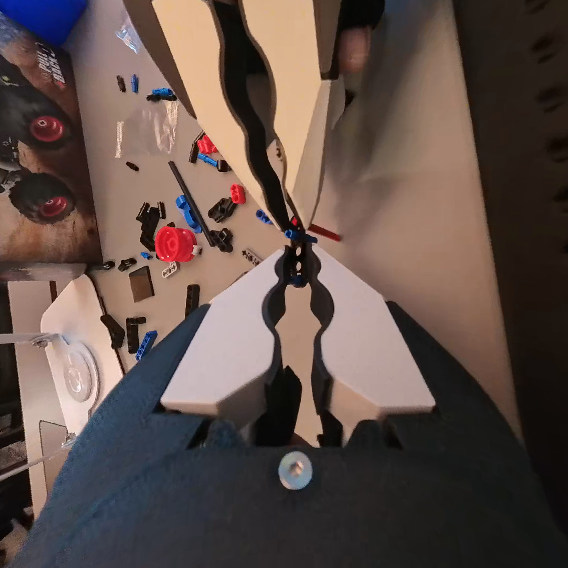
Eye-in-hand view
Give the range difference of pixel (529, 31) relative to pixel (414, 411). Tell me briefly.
Roughly 1.9 inches farther from the camera.
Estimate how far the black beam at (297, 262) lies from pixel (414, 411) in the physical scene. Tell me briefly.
About 3.7 inches apart.
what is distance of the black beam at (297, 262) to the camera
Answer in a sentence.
Its depth is about 5.6 inches.
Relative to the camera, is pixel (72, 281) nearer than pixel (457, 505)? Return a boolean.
False
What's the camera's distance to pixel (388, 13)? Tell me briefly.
Around 6.1 inches.
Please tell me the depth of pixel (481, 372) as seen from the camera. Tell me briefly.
Maybe 5.7 inches.
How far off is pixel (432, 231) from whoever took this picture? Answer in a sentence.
Pixel (432, 231) sits about 6.0 inches away.
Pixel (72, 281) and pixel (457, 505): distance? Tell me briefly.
Around 17.3 inches.
